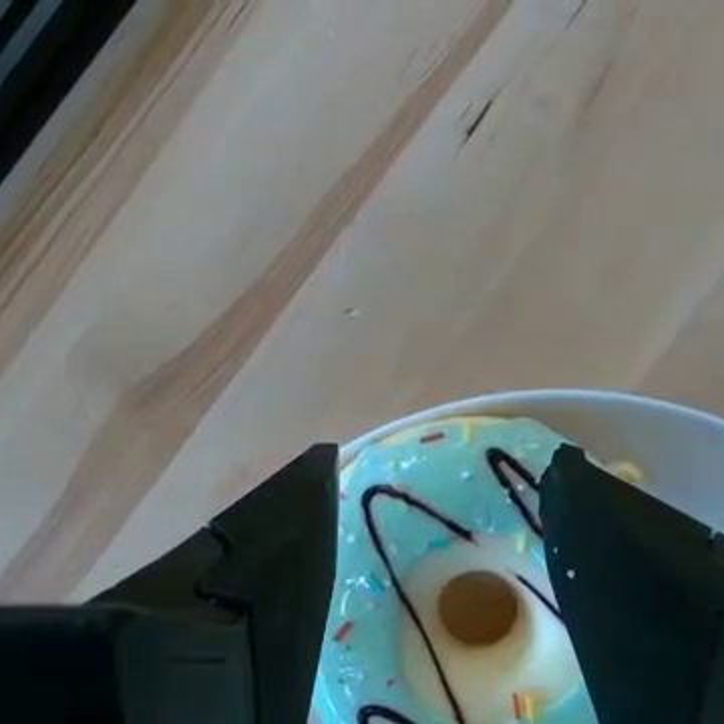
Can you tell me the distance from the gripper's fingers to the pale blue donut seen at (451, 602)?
~20 mm
